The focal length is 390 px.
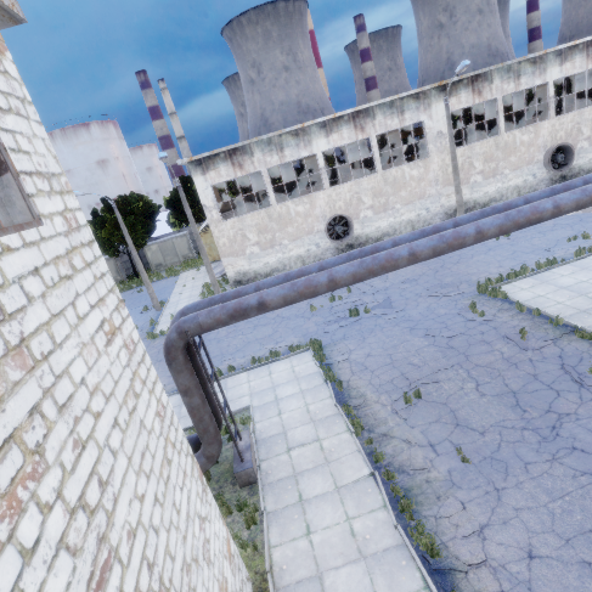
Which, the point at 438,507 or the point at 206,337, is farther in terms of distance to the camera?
the point at 206,337

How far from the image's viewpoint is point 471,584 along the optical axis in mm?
7484

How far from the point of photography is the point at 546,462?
9483 millimetres

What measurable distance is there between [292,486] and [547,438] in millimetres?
6783

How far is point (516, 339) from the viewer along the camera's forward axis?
14.2 m

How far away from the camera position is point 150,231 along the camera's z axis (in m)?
45.7

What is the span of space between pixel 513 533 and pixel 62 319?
30.7ft

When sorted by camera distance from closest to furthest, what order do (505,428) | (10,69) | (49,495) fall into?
(49,495)
(10,69)
(505,428)

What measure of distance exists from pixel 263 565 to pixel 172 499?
4.66m

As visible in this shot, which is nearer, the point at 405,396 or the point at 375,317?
the point at 405,396

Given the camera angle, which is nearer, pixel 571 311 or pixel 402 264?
pixel 402 264

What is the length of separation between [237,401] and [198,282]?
73.5 feet

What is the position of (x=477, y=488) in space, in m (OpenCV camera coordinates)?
(4.29, 4.56, 9.32)

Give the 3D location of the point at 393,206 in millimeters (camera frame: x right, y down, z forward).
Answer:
(7341, -6828, 29866)

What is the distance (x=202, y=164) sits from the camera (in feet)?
87.2

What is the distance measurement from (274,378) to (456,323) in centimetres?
804

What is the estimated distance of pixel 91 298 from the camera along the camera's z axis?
5178 millimetres

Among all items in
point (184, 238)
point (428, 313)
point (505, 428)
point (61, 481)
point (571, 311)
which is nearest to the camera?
point (61, 481)

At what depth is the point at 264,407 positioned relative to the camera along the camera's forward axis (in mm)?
14666

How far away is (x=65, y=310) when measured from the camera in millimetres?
4375

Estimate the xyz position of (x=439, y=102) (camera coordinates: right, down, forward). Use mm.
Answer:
(10205, -13806, 28281)

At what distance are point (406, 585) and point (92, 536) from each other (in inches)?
269

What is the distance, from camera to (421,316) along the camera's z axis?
18.1m
